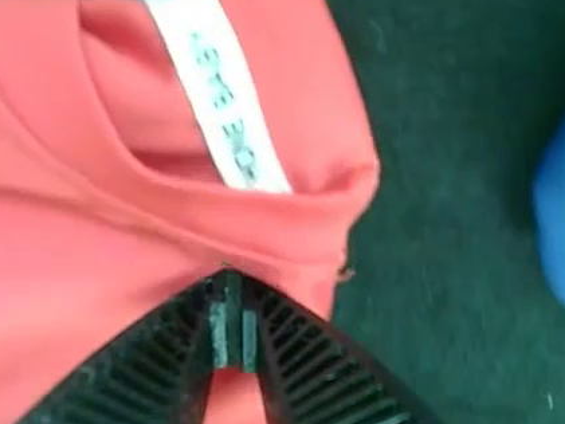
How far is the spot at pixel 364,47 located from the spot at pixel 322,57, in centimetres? They're about 1.2 centimetres apart.
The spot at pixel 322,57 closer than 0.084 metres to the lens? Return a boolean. False
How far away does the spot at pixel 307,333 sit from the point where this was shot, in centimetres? I'd say 10.9 centimetres.
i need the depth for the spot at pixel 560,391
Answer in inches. 6.0 inches, roughly.
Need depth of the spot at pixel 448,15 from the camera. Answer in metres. Close to 0.120 metres.
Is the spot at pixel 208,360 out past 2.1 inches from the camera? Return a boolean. True
